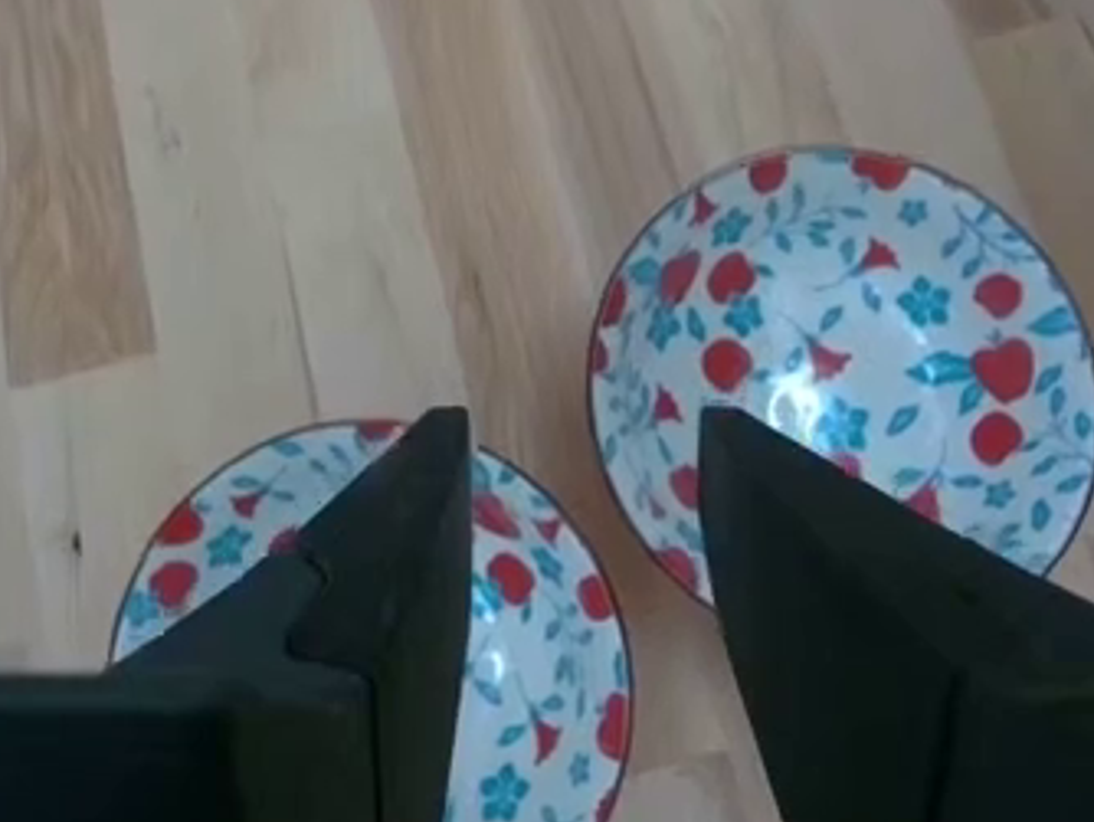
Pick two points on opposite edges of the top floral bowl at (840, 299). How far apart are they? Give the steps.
Physical size ≈ 11.7 cm
Edge pixels: (592, 389), (1088, 345)
Apparent size = √((1088 - 592)² + (389 - 345)²) = 498 px
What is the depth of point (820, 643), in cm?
7.6
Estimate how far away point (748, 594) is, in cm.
9.0
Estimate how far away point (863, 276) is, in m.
0.293
